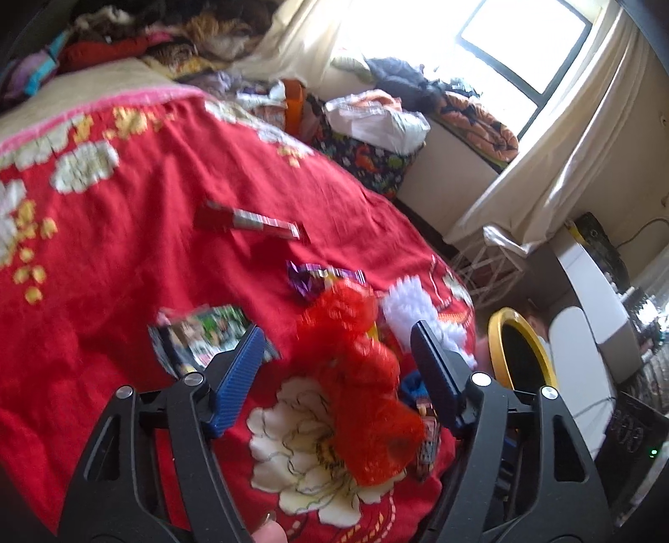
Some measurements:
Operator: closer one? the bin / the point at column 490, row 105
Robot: the bin
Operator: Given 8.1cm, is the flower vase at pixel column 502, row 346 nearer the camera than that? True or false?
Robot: I don't see the flower vase anywhere in the frame.
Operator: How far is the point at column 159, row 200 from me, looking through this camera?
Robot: 20.0cm
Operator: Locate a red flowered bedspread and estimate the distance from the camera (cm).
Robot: column 125, row 209, 18.4cm
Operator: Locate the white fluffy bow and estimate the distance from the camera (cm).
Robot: column 418, row 309, 19.3cm
